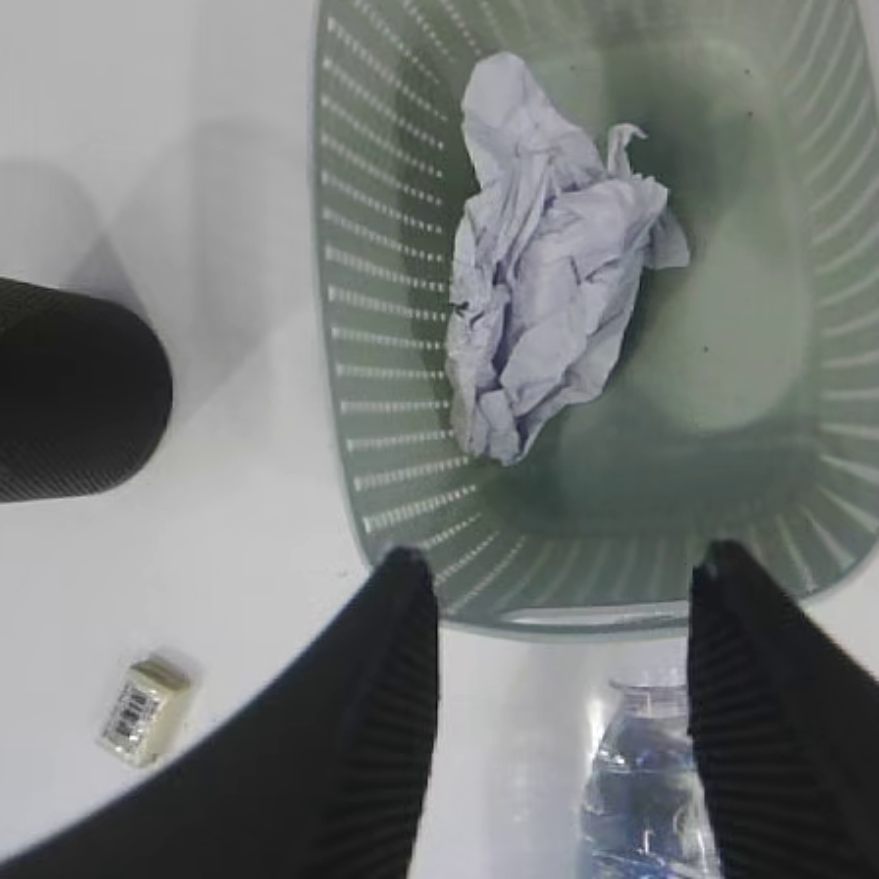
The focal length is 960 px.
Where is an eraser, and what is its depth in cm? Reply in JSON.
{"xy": [146, 707], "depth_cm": 36.2}
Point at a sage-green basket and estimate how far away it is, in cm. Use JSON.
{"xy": [858, 330], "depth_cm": 28.5}
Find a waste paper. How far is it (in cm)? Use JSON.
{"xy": [540, 283], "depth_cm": 31.1}
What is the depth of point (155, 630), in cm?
37.7
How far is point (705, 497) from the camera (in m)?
0.34
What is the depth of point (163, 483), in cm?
38.0
